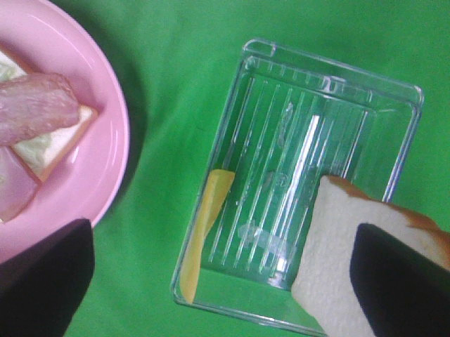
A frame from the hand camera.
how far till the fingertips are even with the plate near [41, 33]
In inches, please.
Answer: 7.2 inches
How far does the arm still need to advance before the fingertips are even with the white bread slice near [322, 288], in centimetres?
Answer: 10.4 centimetres
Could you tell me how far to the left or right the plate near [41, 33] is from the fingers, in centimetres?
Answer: 13.4 centimetres left
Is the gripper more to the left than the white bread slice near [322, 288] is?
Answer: yep
